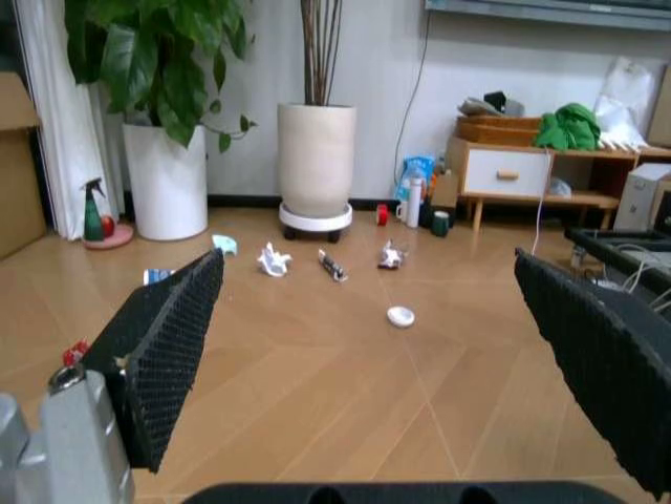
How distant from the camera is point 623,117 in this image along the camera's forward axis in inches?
82.63

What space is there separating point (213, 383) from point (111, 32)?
1.12 metres

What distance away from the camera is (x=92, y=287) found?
1271mm

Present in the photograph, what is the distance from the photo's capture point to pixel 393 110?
81.83 inches

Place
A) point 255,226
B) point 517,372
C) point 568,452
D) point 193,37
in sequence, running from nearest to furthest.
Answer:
1. point 568,452
2. point 517,372
3. point 193,37
4. point 255,226

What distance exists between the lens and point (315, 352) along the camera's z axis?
1.03 metres

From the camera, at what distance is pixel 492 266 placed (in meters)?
1.61

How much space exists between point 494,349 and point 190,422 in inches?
35.96

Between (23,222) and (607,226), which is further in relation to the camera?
(607,226)

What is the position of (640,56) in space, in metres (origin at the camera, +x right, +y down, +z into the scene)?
(1.963, -0.943, 2.126)

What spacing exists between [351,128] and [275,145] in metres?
0.63

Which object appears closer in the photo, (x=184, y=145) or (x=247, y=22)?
(x=184, y=145)

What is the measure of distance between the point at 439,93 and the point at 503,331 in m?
1.31

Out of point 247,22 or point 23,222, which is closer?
point 23,222

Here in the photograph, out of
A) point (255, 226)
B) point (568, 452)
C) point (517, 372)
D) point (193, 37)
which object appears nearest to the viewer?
point (568, 452)

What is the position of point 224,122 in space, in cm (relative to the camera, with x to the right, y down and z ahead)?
(-64.7, -59.8, 203.7)

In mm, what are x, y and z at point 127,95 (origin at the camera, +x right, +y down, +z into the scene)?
(-793, -463, 1300)

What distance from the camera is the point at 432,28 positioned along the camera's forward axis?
78.32 inches

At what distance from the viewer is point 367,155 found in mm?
2135

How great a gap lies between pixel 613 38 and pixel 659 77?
37.2 cm

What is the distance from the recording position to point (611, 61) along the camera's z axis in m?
2.12

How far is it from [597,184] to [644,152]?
288mm

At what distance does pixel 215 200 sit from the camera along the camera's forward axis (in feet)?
7.01
